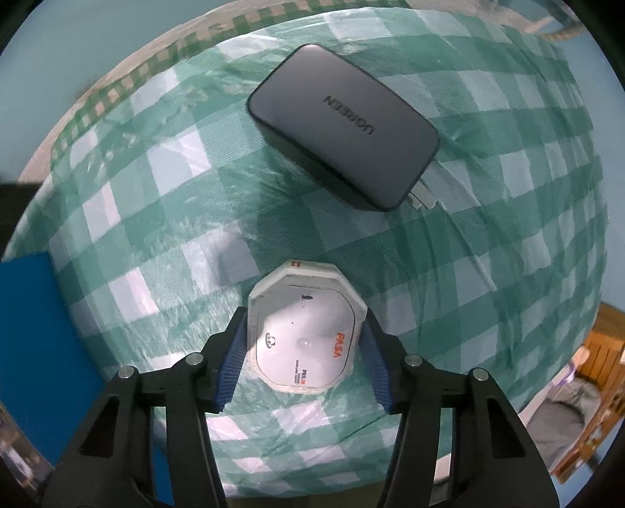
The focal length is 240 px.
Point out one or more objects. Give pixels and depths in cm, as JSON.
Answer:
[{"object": "white octagonal case", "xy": [307, 332], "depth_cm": 10.3}]

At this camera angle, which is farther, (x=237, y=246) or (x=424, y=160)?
(x=237, y=246)

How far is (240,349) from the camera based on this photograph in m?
0.097

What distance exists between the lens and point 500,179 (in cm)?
10.7

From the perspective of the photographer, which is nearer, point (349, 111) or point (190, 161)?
point (349, 111)

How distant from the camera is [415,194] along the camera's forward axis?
0.287ft

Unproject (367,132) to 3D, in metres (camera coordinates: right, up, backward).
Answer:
(0.022, 0.041, -0.072)

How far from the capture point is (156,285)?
12.2 cm

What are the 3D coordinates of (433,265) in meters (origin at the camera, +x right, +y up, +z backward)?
(0.072, -0.007, -0.118)

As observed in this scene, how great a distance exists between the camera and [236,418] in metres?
0.140

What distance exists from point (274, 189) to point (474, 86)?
0.477ft

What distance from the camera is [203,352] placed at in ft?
0.266

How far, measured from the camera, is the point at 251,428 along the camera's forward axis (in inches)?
5.58

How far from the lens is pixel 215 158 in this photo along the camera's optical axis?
11.0 centimetres

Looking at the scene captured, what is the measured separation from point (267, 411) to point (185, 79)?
215mm

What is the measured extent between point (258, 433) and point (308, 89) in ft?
0.687

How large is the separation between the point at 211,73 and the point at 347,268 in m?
0.131
